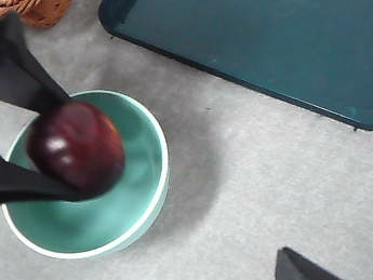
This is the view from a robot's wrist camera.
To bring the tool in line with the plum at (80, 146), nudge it left.
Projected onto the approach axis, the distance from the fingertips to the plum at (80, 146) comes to 164 millimetres.
